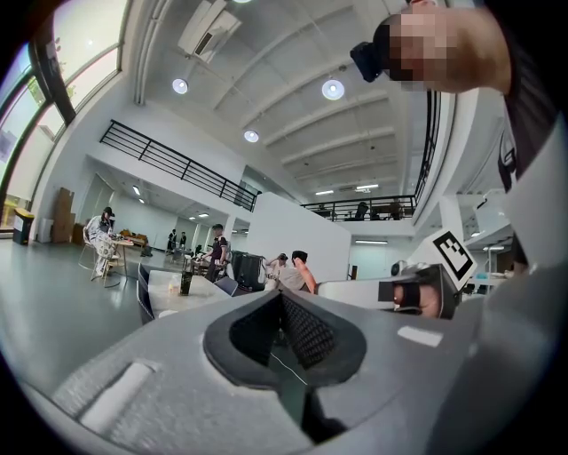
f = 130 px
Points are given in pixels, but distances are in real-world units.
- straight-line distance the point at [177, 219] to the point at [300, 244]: 7.0 metres.
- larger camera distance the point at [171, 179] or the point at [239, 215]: The point at [239, 215].
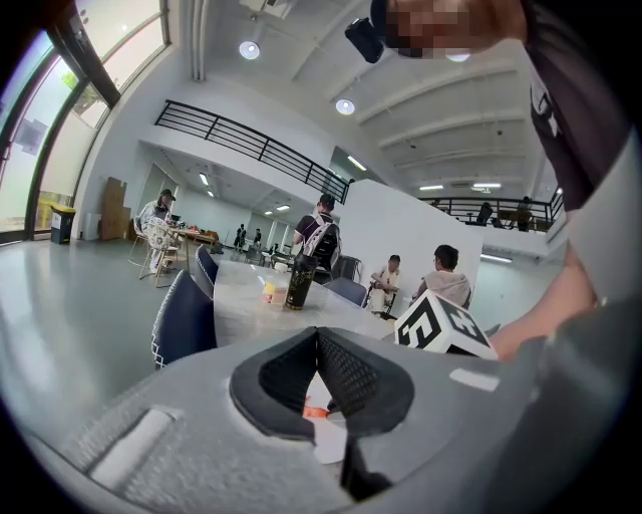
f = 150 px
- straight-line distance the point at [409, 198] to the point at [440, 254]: 2.5 metres.
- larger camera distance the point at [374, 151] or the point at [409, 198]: The point at [374, 151].
